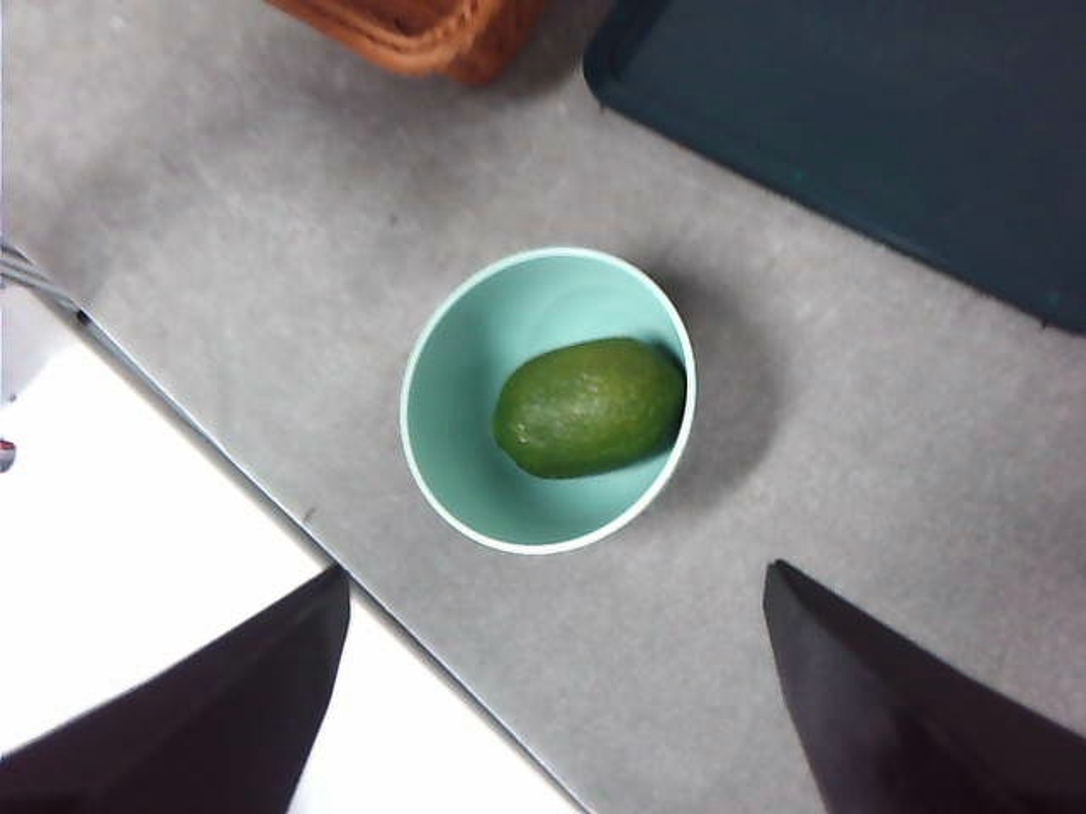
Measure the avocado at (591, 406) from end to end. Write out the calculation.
Physical span: about 8.2 cm
Edge pixels: (492, 427), (685, 388)
Span in pixels = sqrt((685 - 492)^2 + (427 - 388)^2) = 197 px
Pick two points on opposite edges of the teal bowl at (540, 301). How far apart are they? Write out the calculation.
Physical span: about 11.9 cm
Edge pixels: (548, 248), (548, 551)
Span in pixels = 551 - 248 = 303 px
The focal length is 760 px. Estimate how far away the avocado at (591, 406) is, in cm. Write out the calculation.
Depth = focal length * physical span / span in pixels = 760 * 8.2 / 197 = 31.6 cm
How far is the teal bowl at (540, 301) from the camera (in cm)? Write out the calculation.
Depth = focal length * physical span / span in pixels = 760 * 11.9 / 303 = 29.8 cm
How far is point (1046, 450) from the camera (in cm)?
27.6
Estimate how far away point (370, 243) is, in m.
0.40
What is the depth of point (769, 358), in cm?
31.8
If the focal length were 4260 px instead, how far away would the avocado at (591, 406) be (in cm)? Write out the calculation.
Depth = focal length * physical span / span in pixels = 4260 * 8.2 / 197 = 177.3 cm
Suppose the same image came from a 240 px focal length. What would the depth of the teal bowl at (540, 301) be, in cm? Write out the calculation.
Depth = focal length * physical span / span in pixels = 240 * 11.9 / 303 = 9.4 cm
